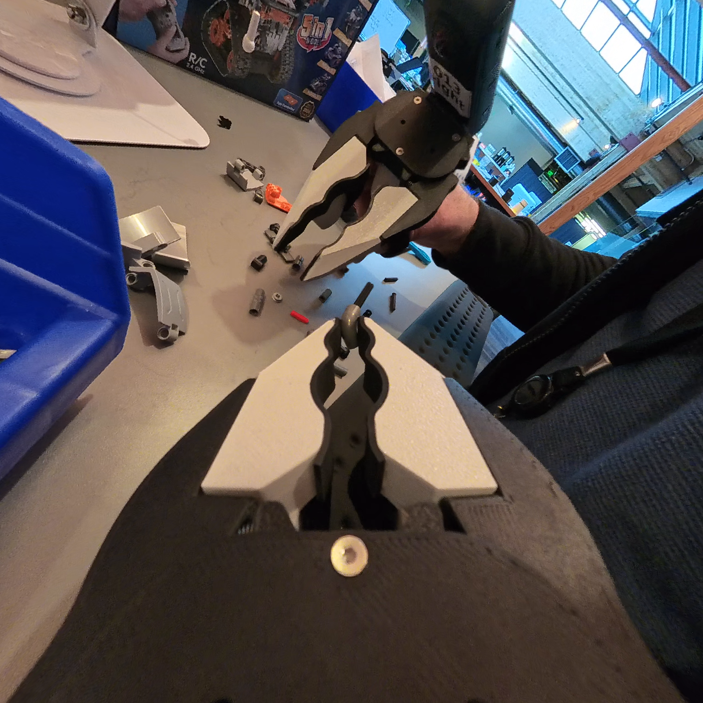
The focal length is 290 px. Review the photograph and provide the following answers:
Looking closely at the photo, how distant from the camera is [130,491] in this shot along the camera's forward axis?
0.129m

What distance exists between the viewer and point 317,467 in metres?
0.069

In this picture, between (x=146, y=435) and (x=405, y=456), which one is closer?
(x=405, y=456)

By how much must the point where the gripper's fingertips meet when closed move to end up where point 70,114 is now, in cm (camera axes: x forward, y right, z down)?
(6.3, -20.5, -15.7)

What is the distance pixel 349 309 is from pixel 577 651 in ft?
0.423

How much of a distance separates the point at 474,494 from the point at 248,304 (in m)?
0.207

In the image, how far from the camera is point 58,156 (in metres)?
0.078

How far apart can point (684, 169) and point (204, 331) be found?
7241 millimetres

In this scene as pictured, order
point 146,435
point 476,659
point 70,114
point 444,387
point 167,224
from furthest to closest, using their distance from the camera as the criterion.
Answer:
point 70,114 > point 167,224 > point 146,435 > point 444,387 > point 476,659

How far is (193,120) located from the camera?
1.016ft

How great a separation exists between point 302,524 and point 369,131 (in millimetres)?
266

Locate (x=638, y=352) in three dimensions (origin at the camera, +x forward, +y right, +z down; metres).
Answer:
(0.213, 0.208, 0.001)

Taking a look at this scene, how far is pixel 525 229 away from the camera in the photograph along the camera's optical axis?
1.103 feet

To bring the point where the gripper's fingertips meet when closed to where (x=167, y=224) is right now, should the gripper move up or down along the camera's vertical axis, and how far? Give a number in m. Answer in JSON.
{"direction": "up", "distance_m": 0.067}

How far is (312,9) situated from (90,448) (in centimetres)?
56.3

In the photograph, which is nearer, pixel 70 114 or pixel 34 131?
pixel 34 131

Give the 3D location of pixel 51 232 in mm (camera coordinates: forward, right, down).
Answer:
(91, -93, -37)

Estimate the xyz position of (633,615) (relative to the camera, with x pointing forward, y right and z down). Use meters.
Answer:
(0.144, 0.137, 0.129)

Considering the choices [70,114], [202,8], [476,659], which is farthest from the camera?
[202,8]

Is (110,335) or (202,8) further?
(202,8)

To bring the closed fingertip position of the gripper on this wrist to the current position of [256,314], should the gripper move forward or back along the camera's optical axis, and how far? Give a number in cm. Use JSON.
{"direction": "forward", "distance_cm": 7.5}

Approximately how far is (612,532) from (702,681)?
2.16 inches

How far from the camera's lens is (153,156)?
0.821 ft

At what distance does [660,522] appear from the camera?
0.489 feet

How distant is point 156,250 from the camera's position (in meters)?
0.182

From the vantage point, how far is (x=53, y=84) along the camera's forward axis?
0.213m

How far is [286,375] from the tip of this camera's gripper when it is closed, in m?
0.064
